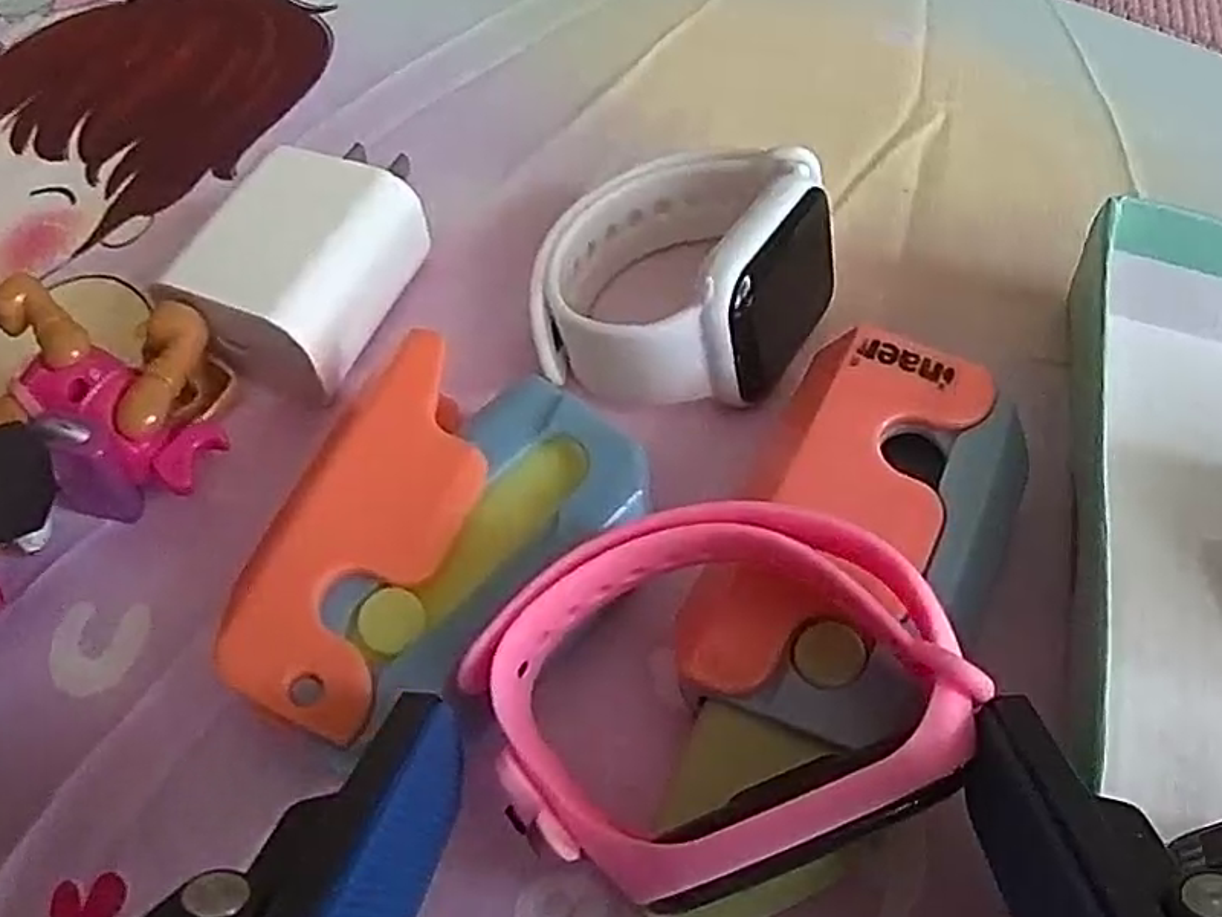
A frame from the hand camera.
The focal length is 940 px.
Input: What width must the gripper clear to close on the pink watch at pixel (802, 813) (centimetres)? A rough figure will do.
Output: Something like 6 cm.
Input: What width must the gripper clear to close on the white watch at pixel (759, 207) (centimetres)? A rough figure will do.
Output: Something like 6 cm.
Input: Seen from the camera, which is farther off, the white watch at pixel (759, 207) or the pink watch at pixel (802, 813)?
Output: the white watch
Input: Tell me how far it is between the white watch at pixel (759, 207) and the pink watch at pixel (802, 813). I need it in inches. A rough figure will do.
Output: Looks like 4 in.
